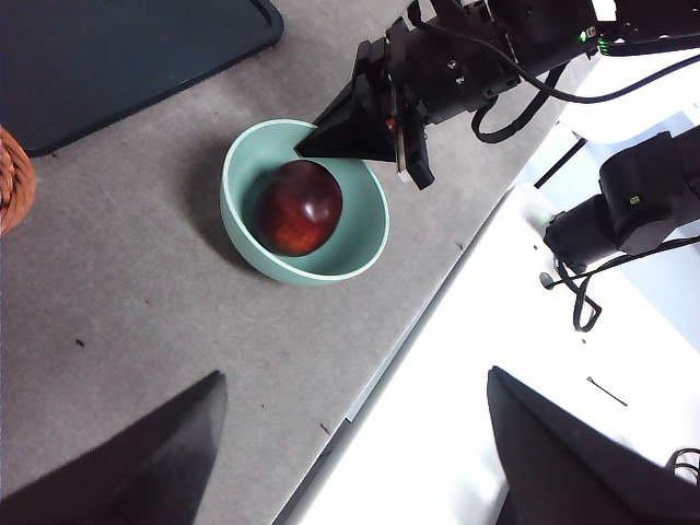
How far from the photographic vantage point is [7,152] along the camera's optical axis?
0.240 m

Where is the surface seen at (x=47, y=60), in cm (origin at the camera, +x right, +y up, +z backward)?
(-20.8, 13.6, -33.3)

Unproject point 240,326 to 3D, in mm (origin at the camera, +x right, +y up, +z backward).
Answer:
(-79, -42, -333)

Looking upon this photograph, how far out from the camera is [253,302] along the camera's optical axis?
1.131 feet

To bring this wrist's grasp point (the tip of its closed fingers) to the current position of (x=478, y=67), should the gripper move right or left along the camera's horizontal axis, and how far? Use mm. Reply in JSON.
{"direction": "right", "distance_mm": 70}

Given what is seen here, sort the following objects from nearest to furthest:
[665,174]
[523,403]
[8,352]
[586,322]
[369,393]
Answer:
[523,403] < [8,352] < [369,393] < [665,174] < [586,322]

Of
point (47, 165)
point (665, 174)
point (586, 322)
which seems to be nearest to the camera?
point (47, 165)

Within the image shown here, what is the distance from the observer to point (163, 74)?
373 mm

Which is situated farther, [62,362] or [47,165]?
[47,165]

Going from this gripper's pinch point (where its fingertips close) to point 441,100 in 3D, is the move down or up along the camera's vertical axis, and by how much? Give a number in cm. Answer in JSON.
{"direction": "up", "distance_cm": 13.3}

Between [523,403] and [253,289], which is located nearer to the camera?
[523,403]

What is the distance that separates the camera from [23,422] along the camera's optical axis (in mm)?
256

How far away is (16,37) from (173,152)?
12.1 centimetres

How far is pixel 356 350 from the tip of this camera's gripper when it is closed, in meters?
0.250

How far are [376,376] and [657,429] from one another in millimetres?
336

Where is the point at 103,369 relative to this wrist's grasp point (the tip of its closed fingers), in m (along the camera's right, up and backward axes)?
(-0.146, -0.031, -0.160)

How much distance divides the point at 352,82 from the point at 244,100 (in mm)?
107

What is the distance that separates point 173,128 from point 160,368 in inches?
6.91

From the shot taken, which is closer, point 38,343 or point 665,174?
point 38,343

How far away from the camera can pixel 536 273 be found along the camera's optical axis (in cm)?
51.2

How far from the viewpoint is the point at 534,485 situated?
9.6 centimetres

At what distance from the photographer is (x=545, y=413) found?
0.095 m

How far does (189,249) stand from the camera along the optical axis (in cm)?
33.6

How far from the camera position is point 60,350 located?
0.907 ft

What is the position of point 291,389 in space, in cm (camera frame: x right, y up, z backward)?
(-4.5, -8.5, -33.4)

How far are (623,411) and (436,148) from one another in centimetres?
32.4

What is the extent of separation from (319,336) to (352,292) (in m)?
0.048
